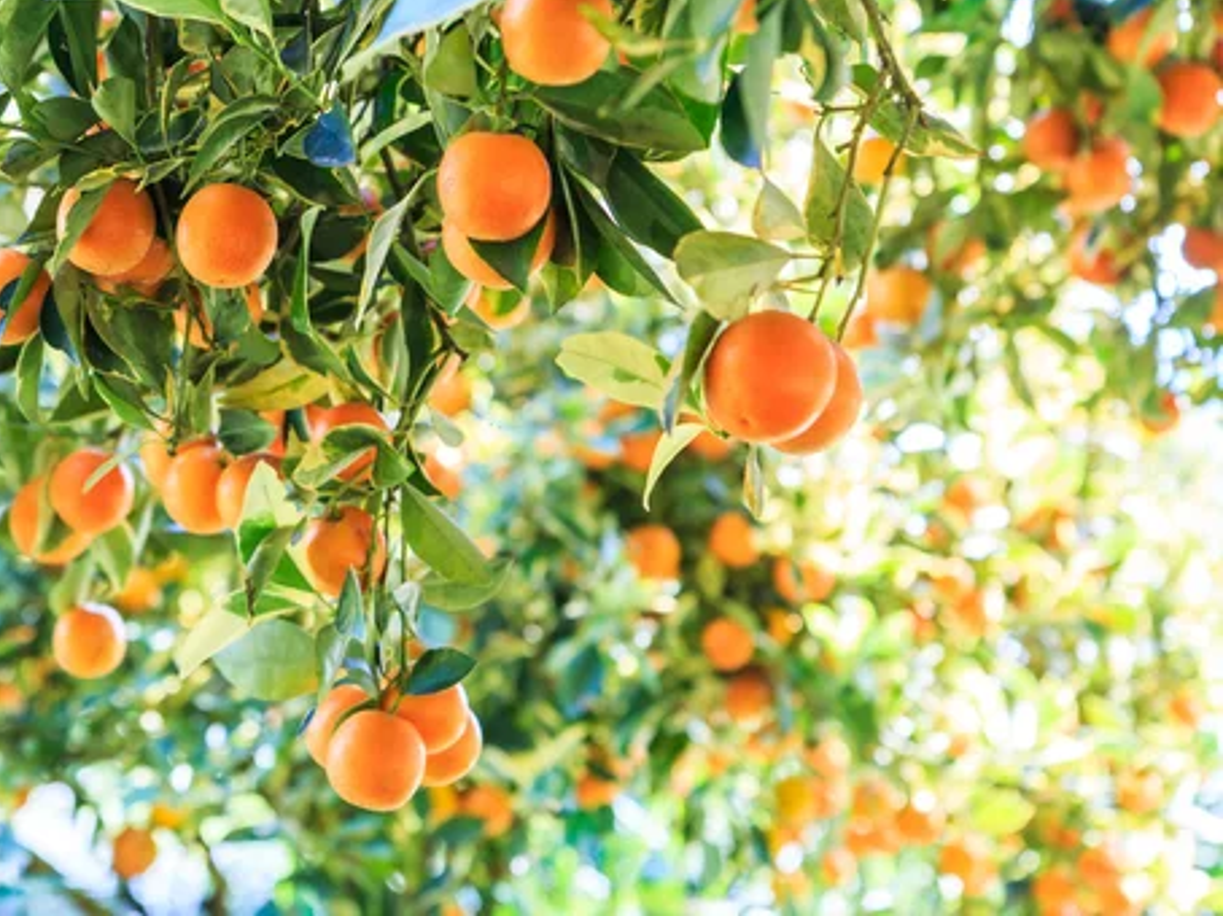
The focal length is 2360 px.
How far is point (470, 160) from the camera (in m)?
1.190
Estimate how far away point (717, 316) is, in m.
1.171
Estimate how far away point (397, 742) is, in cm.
134.9
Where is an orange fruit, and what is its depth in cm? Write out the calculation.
Position in the image: (769, 378)
Edges: (717, 427), (817, 330)
Size in pixels = sqrt((817 - 717)^2 + (427 - 330)^2) = 139 px
True size: about 6.8 cm
Depth = focal length * true size / size in pixels = 2360 * 6.8 / 139 = 115.5 cm
